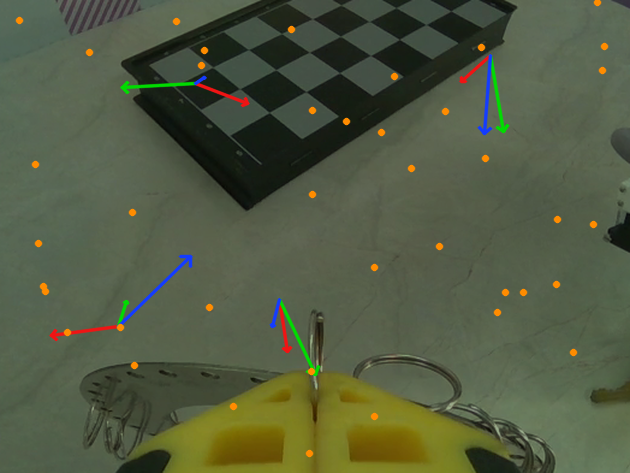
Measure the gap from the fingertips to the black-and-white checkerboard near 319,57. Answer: 38.2 centimetres
